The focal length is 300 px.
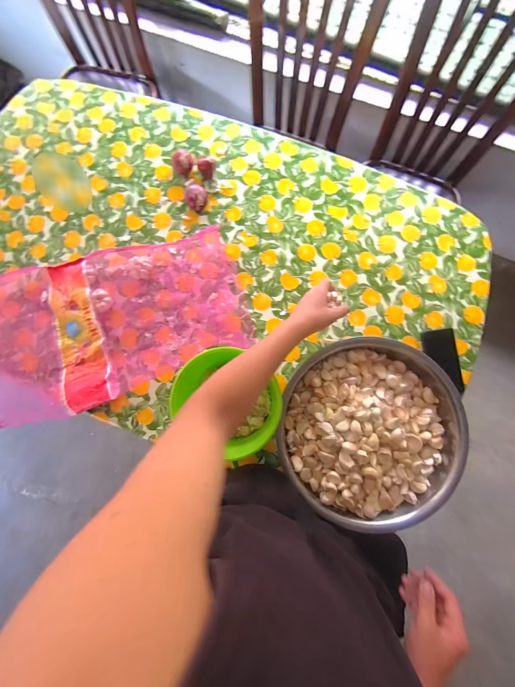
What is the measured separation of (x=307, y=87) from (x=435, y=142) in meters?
0.475

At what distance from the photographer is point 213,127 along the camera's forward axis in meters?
0.821

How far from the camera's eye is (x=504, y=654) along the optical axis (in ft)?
3.903

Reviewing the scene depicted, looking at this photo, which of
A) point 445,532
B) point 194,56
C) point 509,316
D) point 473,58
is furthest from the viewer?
point 509,316

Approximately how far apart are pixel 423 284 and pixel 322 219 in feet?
0.995

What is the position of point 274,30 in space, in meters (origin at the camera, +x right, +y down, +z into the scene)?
(0.050, -0.936, 0.885)

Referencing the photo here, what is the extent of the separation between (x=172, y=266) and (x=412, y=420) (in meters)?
0.666

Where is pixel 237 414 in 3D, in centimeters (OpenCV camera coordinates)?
(-2.8, 10.1, 41.7)

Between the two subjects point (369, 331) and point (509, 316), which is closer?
point (369, 331)

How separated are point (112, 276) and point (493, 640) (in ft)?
6.461

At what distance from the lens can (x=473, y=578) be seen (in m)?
1.233

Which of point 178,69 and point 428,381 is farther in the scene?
point 178,69

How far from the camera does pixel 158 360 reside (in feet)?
2.414

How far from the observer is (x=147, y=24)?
108.2cm

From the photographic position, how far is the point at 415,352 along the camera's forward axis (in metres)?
0.606

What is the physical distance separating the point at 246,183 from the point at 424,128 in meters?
0.691

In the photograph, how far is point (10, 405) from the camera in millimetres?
838

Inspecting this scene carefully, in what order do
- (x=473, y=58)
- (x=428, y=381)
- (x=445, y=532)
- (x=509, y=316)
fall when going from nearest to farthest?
(x=428, y=381) < (x=473, y=58) < (x=445, y=532) < (x=509, y=316)

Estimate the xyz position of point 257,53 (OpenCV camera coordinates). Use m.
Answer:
(-0.001, -0.926, 0.944)

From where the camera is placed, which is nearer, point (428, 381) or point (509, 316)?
point (428, 381)

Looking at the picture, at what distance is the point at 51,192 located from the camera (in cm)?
81.2

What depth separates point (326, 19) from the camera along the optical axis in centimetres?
83.1

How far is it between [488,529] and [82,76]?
2630mm
